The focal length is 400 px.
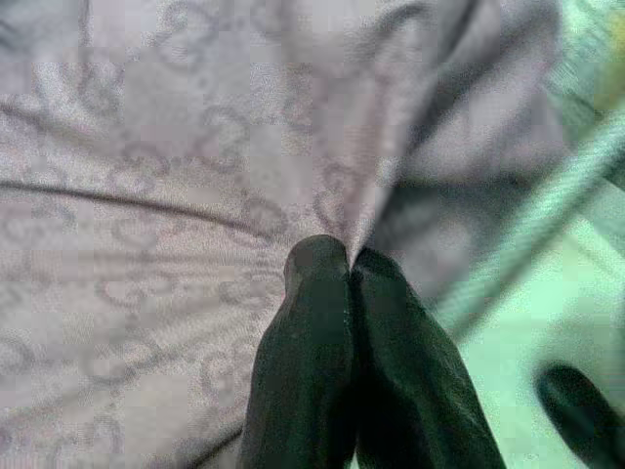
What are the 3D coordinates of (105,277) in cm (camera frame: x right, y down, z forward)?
(-6.3, 1.3, 11.8)

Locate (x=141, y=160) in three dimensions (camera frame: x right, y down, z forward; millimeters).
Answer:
(-53, -23, 121)

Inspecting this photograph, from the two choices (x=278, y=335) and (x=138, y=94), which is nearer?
(x=278, y=335)

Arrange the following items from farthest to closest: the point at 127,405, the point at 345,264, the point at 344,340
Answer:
1. the point at 127,405
2. the point at 345,264
3. the point at 344,340

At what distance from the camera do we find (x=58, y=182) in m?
0.13

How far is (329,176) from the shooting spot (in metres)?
0.10

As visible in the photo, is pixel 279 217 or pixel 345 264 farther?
pixel 279 217

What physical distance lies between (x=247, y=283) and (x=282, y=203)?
0.085 ft

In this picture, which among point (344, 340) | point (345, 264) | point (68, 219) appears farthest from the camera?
point (68, 219)

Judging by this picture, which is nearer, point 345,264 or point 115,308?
point 345,264

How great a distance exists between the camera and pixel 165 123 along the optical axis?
0.386 feet

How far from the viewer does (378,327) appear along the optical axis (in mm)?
65

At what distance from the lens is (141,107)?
4.72 inches

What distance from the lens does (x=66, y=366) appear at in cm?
10.9

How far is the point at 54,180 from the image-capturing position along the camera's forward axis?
12.7 cm

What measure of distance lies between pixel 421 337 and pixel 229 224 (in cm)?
7.4

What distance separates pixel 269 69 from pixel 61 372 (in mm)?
101

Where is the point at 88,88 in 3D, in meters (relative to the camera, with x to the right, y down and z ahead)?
(-0.072, -0.047, 0.125)

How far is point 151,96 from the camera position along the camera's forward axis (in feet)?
0.39

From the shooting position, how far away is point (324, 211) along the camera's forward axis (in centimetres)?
10.5

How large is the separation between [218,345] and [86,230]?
0.187ft

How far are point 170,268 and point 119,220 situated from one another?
24 mm

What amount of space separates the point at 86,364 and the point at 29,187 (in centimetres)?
6.3
